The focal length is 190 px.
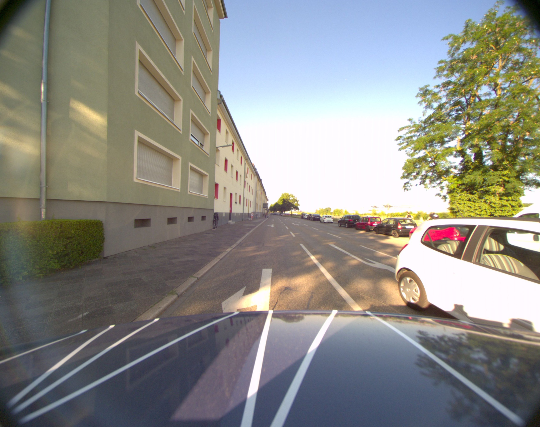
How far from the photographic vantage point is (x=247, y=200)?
116 feet

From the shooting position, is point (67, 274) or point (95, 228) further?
point (95, 228)

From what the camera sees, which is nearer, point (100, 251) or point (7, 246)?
point (7, 246)

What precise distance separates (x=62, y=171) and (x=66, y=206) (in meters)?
0.88

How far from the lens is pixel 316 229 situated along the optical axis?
19399 mm

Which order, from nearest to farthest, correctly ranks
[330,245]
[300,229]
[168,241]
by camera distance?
1. [168,241]
2. [330,245]
3. [300,229]

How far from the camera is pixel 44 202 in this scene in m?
4.64

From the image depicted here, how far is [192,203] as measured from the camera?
11.0 meters

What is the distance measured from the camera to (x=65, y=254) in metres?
4.17

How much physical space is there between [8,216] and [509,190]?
77.0ft

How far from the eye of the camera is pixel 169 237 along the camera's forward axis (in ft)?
28.7

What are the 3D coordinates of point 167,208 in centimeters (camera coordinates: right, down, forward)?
(-462, -33, 848)

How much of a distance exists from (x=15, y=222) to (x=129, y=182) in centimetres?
255

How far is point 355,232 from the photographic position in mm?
19091

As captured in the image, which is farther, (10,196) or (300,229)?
(300,229)

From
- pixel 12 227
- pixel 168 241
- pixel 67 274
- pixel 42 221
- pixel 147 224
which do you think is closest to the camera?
pixel 12 227

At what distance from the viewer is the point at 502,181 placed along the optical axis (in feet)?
42.8

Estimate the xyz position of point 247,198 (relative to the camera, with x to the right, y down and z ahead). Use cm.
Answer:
(-431, -309, 3420)

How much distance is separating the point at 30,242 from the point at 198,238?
721cm

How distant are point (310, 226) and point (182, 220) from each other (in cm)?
1647

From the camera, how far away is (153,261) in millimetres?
6016

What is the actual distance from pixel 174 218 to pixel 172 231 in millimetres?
611

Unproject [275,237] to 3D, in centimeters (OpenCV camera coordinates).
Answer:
(31, 142, 1220)
